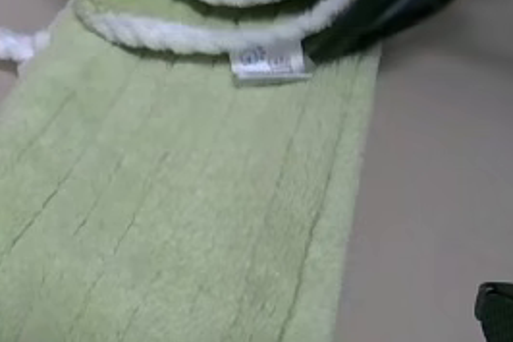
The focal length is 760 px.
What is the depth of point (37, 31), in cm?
27.1
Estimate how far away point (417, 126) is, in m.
0.239
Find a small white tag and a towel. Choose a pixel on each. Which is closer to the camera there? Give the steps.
Small white tag: pixel (280, 62), depth: about 24.9 cm
Towel: pixel (147, 211), depth: about 21.4 cm
Compare the depths: 21.4 < 24.9
Answer: towel
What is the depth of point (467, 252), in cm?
20.6
